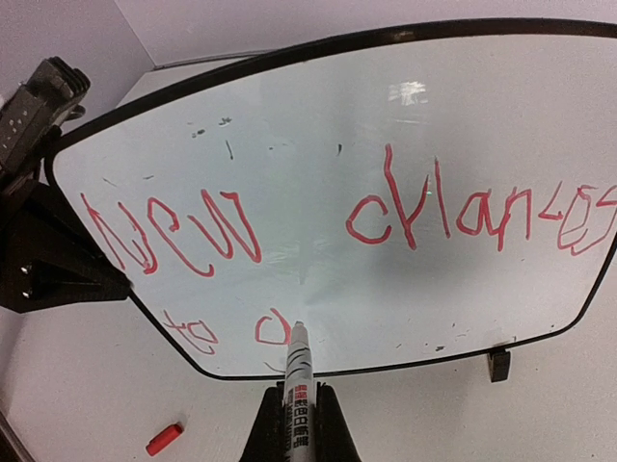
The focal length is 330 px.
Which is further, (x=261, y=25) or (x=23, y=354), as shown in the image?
(x=261, y=25)

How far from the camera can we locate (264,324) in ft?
0.631

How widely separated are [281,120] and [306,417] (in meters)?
0.095

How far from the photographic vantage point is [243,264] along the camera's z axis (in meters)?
0.161

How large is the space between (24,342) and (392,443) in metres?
0.498

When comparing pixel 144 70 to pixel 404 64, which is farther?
pixel 144 70

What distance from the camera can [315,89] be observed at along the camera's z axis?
0.105m

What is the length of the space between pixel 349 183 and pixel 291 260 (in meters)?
0.049

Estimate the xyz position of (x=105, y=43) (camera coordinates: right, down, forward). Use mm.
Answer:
(-415, -404, 538)

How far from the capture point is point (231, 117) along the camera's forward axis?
0.113 meters

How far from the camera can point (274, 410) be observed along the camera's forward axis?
7.9 cm

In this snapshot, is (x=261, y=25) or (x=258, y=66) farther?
(x=261, y=25)

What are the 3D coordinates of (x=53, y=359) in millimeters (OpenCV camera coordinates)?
(-320, 161, 325)

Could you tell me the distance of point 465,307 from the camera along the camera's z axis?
174 mm

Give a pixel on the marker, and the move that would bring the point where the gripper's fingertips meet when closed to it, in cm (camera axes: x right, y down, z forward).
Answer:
[297, 361], offset (-0.4, -0.9, 1.2)

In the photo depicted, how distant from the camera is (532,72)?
3.55 inches

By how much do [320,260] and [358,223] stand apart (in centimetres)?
2.7

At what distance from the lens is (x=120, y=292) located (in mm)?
174
